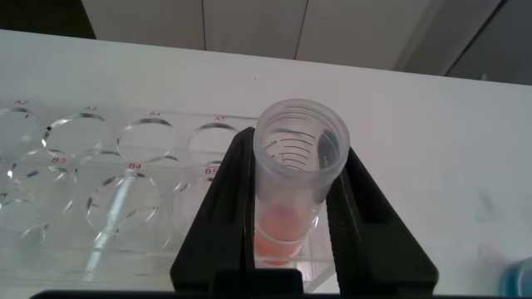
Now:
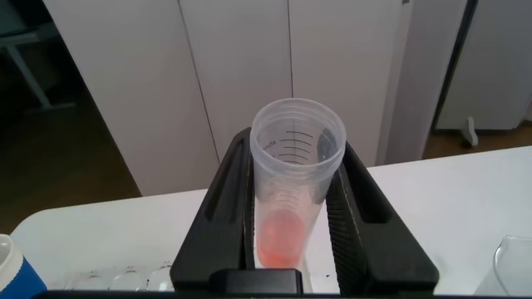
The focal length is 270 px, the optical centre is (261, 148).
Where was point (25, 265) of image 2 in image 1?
out of view
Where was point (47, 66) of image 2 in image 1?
out of view
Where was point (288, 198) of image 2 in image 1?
moved
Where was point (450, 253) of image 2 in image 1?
[505, 196]
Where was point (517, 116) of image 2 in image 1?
out of view
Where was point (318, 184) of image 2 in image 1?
on the gripper
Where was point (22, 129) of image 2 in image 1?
out of view
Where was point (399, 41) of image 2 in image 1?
out of view
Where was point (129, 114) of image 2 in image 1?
out of view
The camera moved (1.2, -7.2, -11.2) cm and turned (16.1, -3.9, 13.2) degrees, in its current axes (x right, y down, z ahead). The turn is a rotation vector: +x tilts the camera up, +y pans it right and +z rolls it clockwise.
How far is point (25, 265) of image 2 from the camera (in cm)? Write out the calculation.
In image 1: out of view, so can't triangulate
Depth ~ 29.3 cm
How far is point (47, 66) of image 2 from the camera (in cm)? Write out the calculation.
In image 1: out of view, so can't triangulate
Depth ~ 286.5 cm
